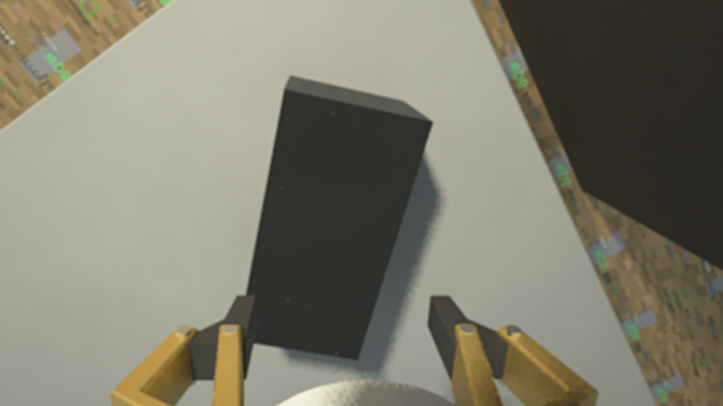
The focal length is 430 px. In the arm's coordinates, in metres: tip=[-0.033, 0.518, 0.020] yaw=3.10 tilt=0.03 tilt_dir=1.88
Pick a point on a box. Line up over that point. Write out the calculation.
Box: at (332, 214)
Going straight down, the gripper lands at: (329, 200)
Gap right in the picture ≈ 0.002 m
Gap up in the picture ≈ -0.010 m
Picture right, in the arm's axes = (cos(yaw), sin(yaw)) = (cos(3.10), sin(3.10)) = (-0.999, 0.042)
Picture up, in the arm's axes = (-sin(yaw), cos(yaw)) = (-0.042, -0.999)
Move = gap right × picture right + gap up × picture up = 0.002 × (-0.999, 0.042) + (-0.010) × (-0.042, -0.999) = (-0.002, 0.010) m
New position = tip + move = (-0.033, 0.518) + (-0.002, 0.010) = (-0.035, 0.528) m
Length of the move = √((-0.002)² + 0.010²) = 0.010 m
Lined up before the move (within 0.02 m)? 0.010 < 0.02, so yes
